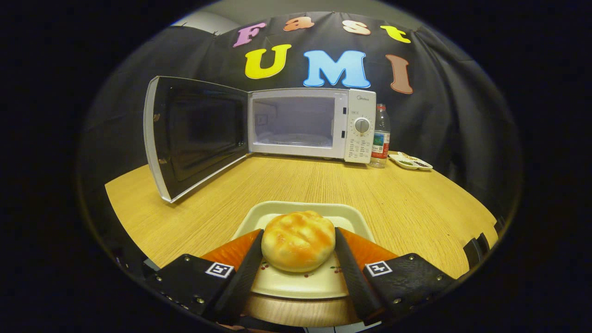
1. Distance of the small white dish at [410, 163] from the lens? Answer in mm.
457
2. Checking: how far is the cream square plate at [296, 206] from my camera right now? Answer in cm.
20.2
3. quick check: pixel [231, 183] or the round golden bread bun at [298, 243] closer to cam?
round golden bread bun at [298, 243]
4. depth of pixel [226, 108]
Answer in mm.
328
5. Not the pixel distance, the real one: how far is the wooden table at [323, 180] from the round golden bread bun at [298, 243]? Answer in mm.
237
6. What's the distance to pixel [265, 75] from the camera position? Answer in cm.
68.7
